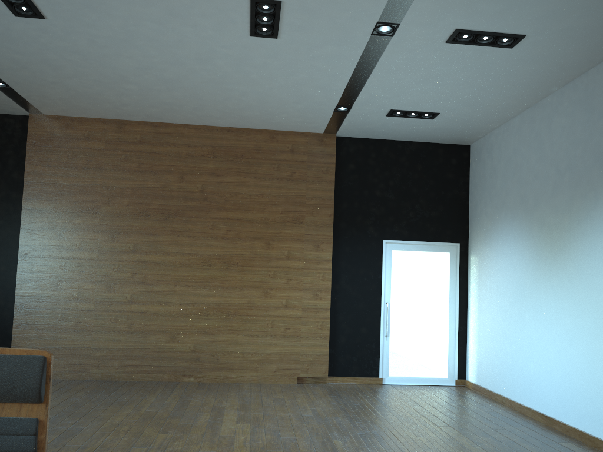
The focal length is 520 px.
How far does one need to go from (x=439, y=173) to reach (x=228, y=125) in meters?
3.30

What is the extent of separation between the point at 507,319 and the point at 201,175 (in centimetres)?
466

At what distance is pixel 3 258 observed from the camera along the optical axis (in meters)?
7.35

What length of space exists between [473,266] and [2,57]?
6.61 metres

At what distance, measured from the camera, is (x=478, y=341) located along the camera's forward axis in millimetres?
7546

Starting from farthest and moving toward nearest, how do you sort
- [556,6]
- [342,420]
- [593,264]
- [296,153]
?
[296,153]
[342,420]
[593,264]
[556,6]

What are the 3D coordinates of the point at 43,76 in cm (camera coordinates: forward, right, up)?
(603, -298, 201)

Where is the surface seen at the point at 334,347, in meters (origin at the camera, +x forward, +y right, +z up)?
(7.73, 0.48, -1.45)

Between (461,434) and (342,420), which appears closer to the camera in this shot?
(461,434)

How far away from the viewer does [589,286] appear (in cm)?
514

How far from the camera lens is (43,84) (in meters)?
6.28

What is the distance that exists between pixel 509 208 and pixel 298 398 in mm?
3677

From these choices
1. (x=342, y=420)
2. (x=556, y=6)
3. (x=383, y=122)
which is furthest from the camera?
(x=383, y=122)

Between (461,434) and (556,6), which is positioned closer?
(556,6)

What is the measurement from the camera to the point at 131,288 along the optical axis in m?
7.40

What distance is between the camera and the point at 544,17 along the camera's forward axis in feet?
14.2

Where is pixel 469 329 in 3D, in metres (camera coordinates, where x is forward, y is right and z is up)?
(7.88, 2.53, -1.21)

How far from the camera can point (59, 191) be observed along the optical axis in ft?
24.2

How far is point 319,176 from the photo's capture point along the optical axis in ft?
25.5

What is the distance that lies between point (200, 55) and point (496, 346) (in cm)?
519

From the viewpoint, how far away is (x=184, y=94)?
6426mm

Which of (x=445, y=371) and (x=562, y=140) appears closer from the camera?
(x=562, y=140)

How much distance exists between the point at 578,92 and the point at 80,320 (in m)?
6.81
